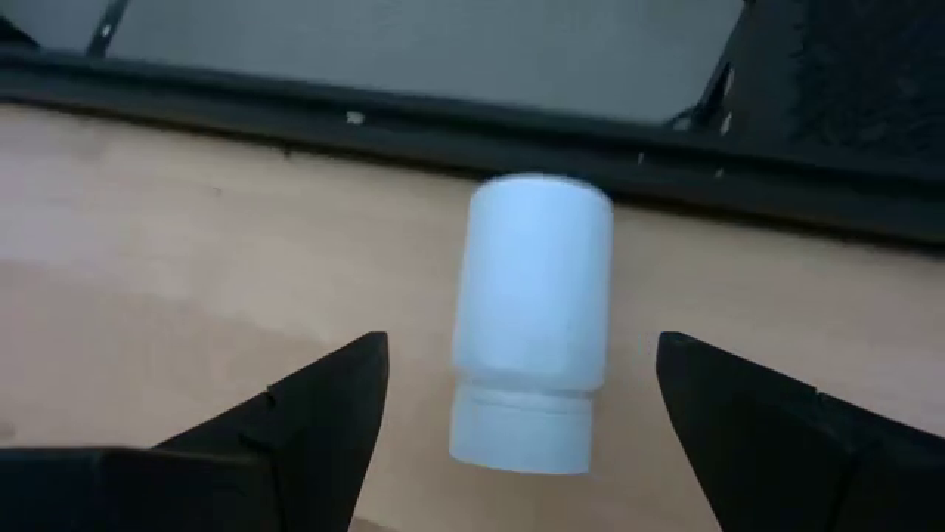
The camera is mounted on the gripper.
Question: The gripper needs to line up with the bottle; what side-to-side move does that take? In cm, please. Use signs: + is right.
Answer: 0.5

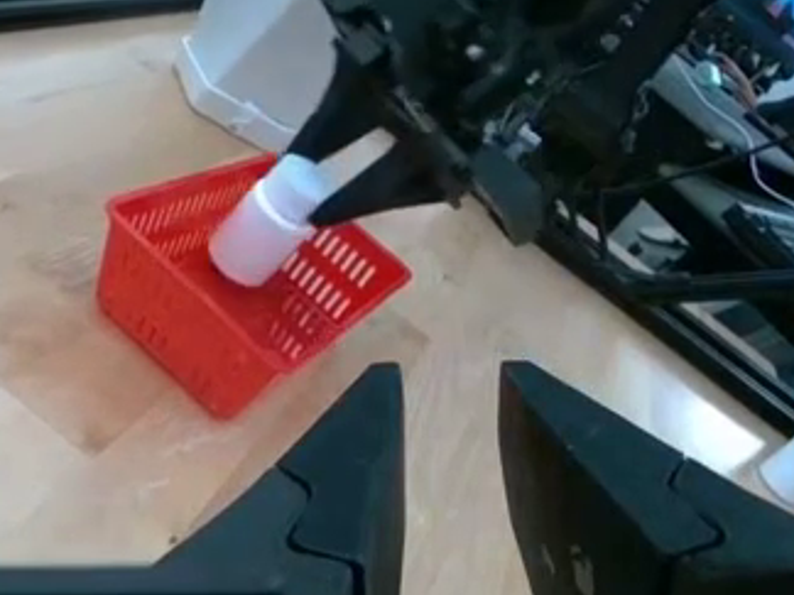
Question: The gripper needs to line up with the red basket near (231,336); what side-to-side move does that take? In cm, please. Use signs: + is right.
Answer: -7.2

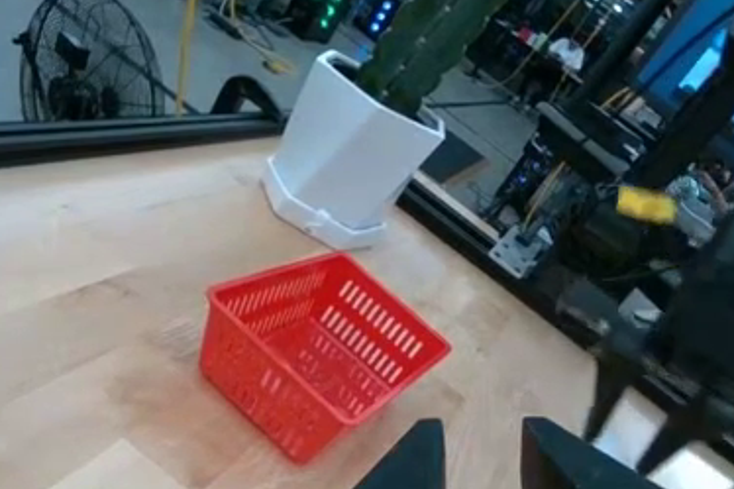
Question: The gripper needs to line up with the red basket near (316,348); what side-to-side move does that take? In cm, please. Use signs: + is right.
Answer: -8.7

